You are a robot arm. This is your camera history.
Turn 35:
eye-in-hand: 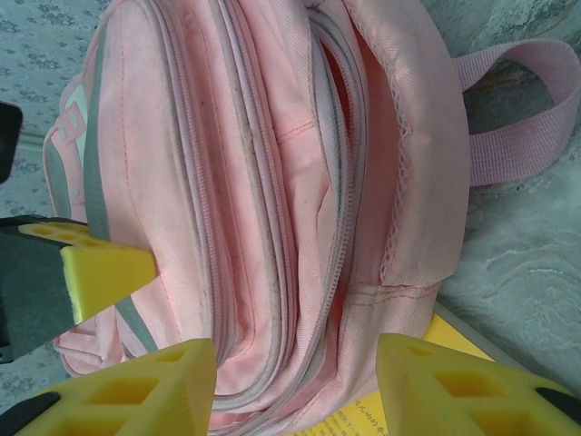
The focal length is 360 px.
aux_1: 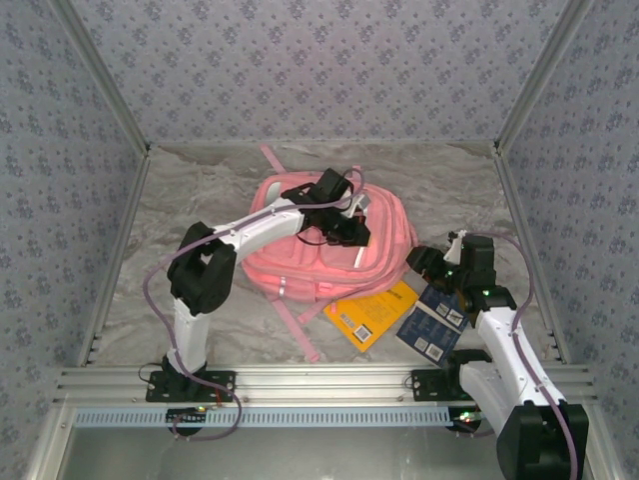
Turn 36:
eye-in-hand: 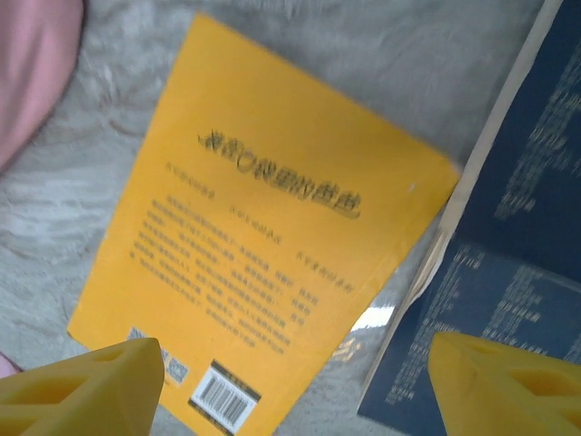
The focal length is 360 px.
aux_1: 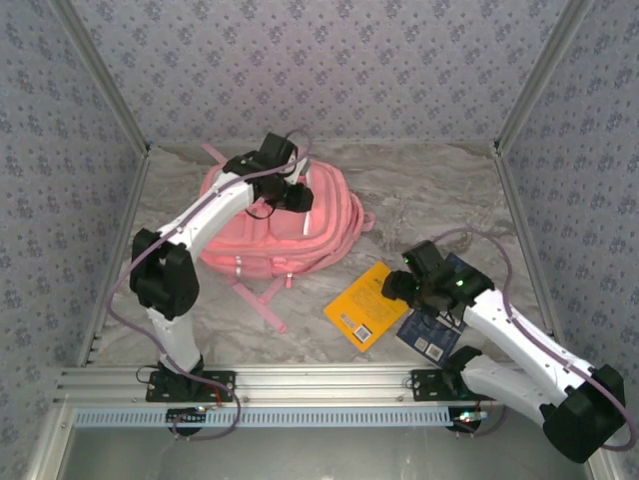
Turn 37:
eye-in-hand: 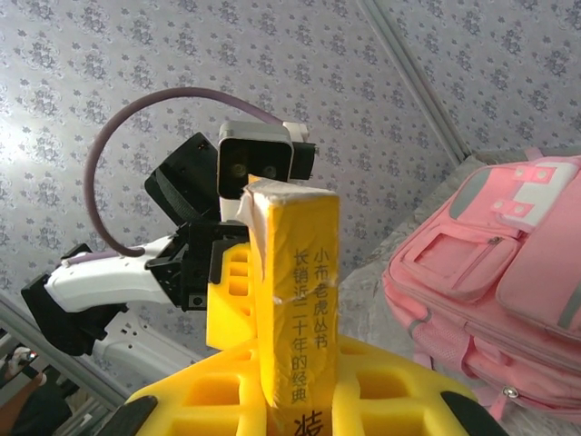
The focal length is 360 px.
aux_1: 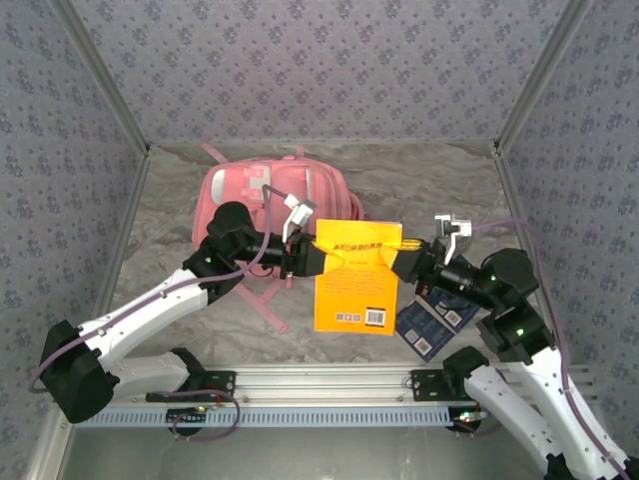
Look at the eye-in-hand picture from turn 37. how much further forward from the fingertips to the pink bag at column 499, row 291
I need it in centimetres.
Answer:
27.0 cm
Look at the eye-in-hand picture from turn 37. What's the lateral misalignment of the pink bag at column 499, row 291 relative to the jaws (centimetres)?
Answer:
24.6 cm to the right
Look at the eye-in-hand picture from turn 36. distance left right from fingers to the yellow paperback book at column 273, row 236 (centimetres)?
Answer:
1.0 cm to the left
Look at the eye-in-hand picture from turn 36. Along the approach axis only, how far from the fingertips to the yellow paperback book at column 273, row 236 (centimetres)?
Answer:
8.6 cm
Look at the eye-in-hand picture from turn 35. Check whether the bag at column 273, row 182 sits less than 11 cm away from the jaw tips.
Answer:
Yes
